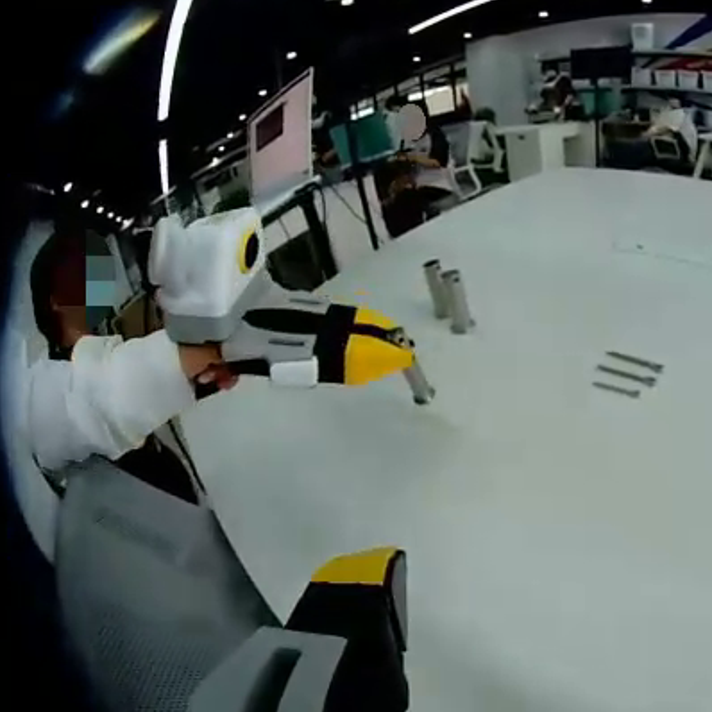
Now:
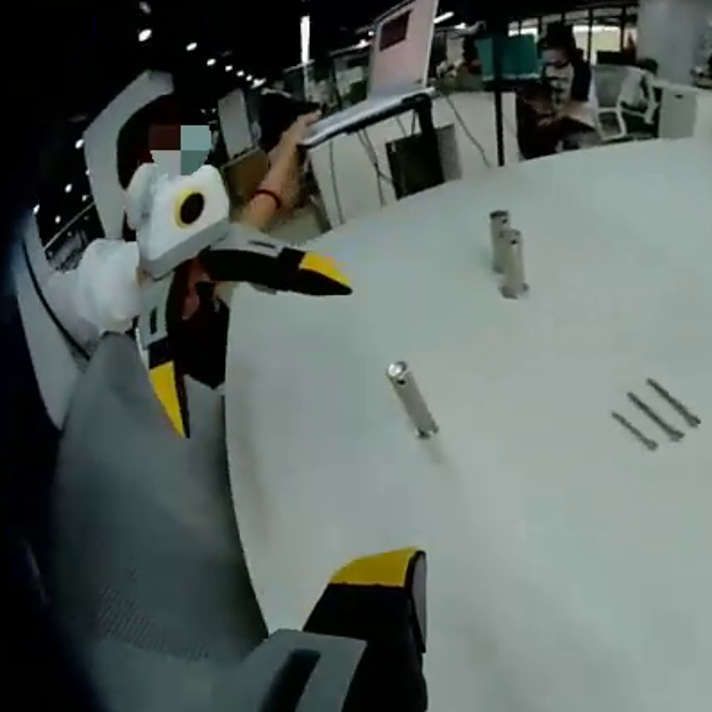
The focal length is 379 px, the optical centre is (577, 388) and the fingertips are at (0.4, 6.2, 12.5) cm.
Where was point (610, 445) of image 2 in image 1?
[599, 405]
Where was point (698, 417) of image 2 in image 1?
[659, 364]
